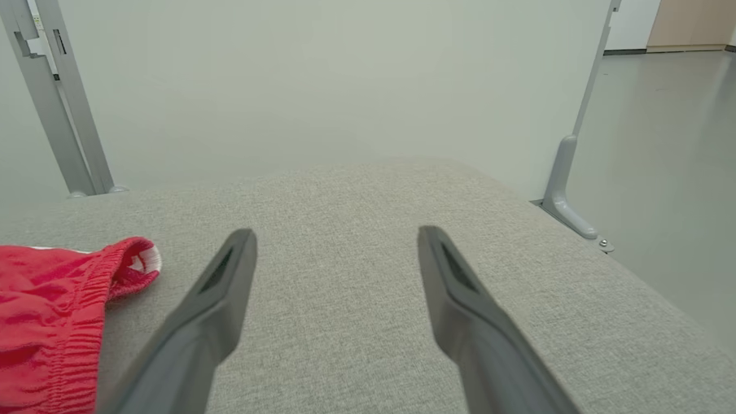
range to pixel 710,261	49.5 inches
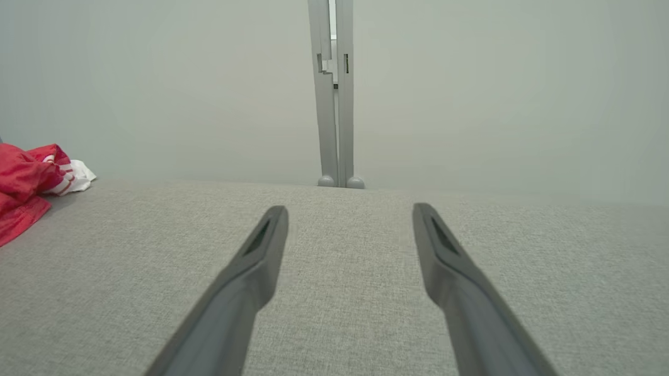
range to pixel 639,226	12.3 inches
